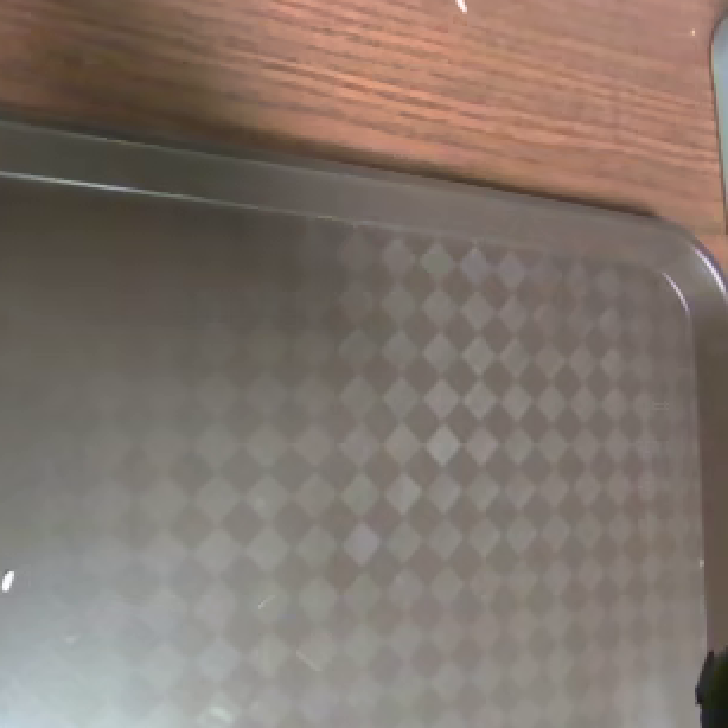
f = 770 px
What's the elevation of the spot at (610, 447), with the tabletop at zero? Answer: 0.000 m.
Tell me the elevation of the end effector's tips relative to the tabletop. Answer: 0.163 m.
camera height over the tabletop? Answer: 0.252 m.
